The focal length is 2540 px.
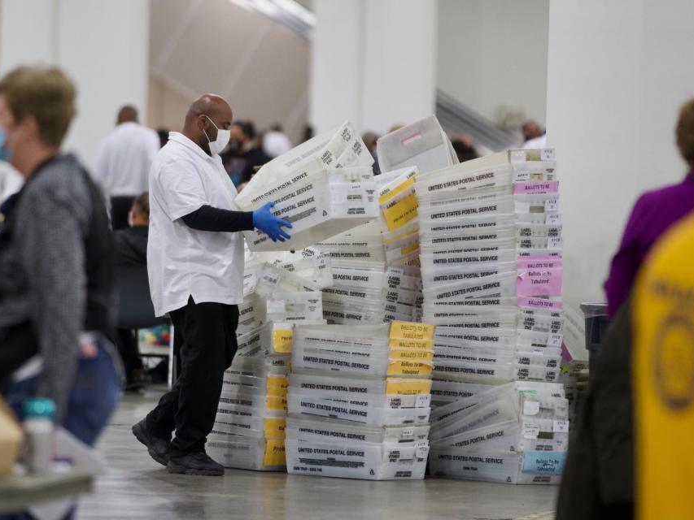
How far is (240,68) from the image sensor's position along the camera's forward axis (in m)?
50.0

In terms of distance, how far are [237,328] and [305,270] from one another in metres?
0.48

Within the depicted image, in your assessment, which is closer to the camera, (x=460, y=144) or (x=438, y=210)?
(x=438, y=210)

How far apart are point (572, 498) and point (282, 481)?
584 centimetres

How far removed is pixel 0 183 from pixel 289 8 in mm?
19101

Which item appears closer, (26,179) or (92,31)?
(26,179)

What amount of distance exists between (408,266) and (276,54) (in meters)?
37.8

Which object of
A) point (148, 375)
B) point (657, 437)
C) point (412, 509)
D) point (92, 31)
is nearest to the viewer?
point (657, 437)

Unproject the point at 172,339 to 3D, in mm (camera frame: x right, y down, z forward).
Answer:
(-1217, 555, 17751)

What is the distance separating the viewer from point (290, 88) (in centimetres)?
5169

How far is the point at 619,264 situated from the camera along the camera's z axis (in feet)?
23.8

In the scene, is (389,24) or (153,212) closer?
(153,212)

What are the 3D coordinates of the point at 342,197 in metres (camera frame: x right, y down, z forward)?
(-0.02, -0.29, 11.92)

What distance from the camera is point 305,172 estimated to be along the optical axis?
11945 millimetres

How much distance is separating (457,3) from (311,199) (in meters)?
30.0

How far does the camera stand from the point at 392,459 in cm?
1238

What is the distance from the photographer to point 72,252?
580 centimetres

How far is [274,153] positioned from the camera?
32375 mm

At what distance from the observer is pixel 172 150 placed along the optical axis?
1213 centimetres

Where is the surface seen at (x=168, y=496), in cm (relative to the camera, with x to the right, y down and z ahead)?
(-78, 104, 1112)

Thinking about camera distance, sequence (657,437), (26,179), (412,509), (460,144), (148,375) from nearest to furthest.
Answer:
(657,437)
(26,179)
(412,509)
(460,144)
(148,375)

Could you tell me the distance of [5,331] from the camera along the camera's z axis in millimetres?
5832

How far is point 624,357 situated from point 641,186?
24.0 feet
